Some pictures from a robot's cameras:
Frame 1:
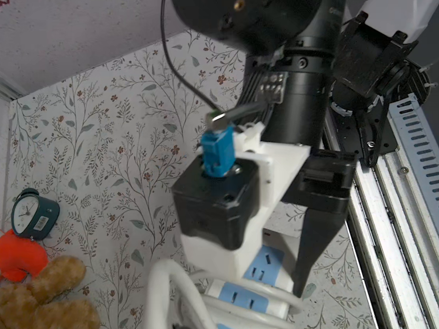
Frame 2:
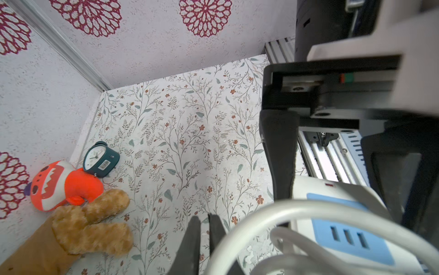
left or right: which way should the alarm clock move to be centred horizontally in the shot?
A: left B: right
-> B
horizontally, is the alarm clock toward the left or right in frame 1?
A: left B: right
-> A
